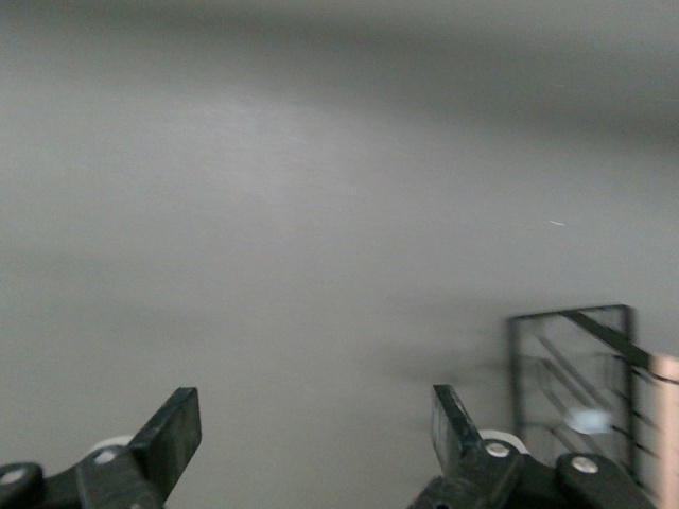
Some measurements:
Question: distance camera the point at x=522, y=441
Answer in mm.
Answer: ~501 mm

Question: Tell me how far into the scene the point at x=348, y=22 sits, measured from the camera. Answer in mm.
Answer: ~458 mm

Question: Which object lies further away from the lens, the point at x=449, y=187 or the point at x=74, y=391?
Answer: the point at x=74, y=391

